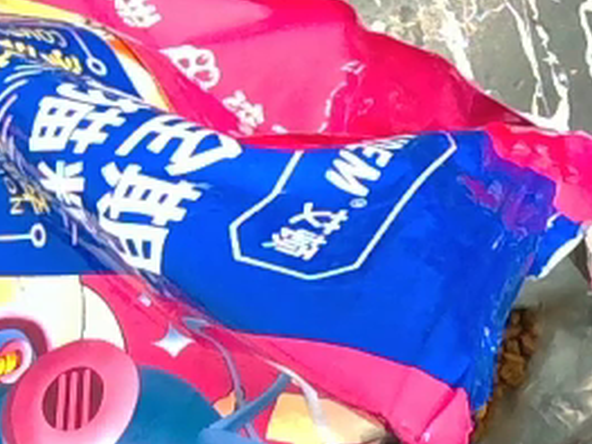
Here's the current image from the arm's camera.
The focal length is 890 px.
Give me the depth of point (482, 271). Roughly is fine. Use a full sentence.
Along the camera's viewing axis, point (482, 271) is 0.16 meters out.
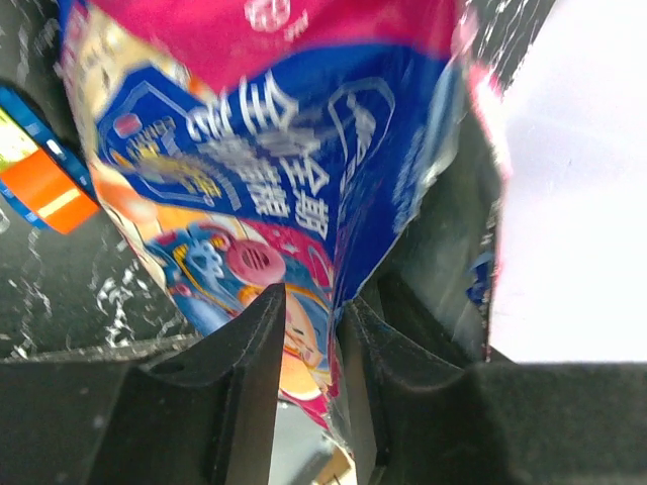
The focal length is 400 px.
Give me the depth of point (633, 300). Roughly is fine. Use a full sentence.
Along the camera's viewing axis, point (633, 300) is 0.63 meters out.
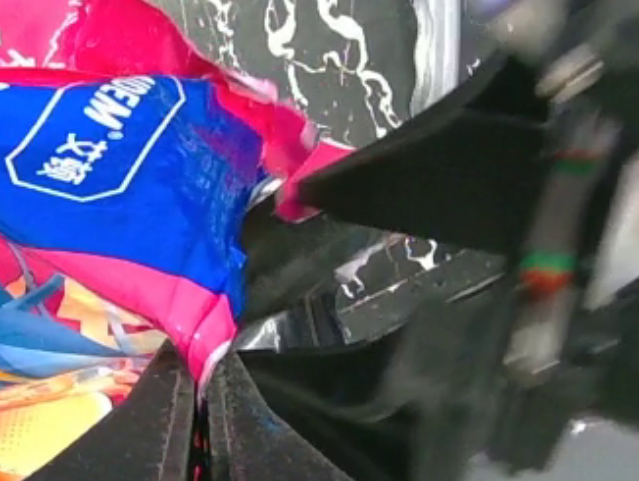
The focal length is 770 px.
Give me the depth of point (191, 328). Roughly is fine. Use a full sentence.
Along the camera's viewing axis, point (191, 328) is 0.12 meters out.
